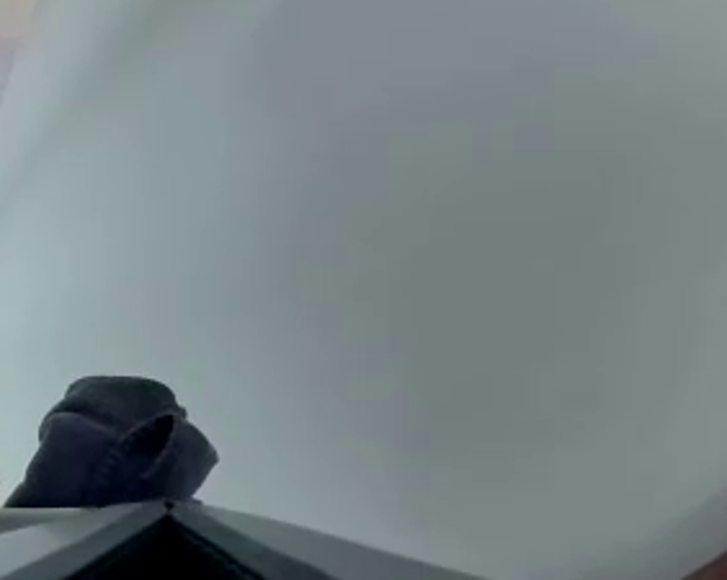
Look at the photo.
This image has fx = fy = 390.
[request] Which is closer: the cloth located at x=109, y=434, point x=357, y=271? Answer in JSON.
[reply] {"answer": "cloth located at x=109, y=434"}
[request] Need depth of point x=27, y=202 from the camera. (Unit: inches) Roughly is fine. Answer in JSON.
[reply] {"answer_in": 17}
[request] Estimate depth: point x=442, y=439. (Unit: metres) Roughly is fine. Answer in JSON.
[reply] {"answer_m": 0.22}
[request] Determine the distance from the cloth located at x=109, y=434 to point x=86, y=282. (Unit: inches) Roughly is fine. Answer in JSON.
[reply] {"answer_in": 13}
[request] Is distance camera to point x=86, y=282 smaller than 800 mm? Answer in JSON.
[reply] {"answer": true}
